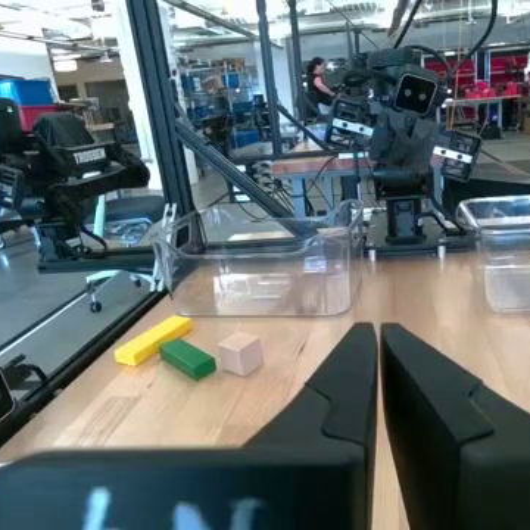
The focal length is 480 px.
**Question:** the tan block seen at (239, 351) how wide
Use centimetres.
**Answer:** 4.1 cm

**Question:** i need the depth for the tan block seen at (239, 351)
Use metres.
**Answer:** 0.446 m

